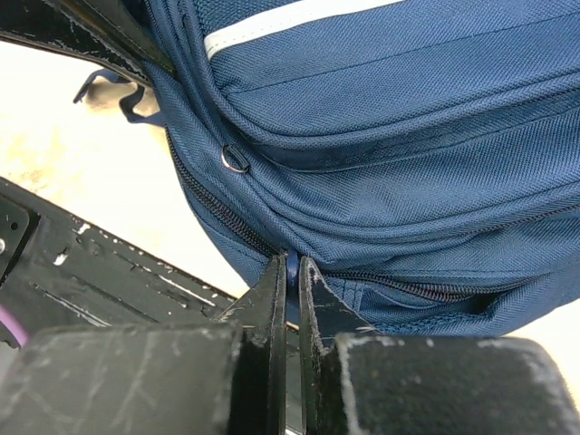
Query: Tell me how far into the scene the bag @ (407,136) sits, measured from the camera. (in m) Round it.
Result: It's 0.13 metres away.
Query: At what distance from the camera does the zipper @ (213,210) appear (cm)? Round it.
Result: Somewhere near 16 centimetres.
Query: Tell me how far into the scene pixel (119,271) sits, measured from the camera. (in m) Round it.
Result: Roughly 0.27 metres.
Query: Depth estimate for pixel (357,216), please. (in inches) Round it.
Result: Around 5 inches.
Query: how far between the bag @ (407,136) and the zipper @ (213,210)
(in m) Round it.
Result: Looks like 0.09 metres.
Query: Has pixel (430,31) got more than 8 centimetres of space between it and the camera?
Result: Yes
